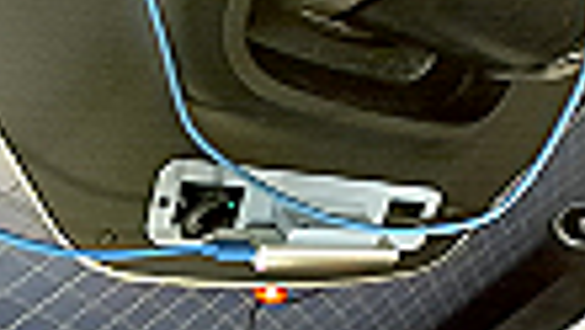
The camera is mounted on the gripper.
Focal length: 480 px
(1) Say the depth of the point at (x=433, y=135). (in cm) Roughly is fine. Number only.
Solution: 30
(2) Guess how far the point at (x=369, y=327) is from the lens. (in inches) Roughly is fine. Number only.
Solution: 39
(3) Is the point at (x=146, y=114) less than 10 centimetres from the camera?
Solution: No.
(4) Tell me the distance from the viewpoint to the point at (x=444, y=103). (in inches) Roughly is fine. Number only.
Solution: 13
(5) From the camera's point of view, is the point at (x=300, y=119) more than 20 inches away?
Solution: No.
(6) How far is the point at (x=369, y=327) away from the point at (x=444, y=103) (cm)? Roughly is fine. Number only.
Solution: 77
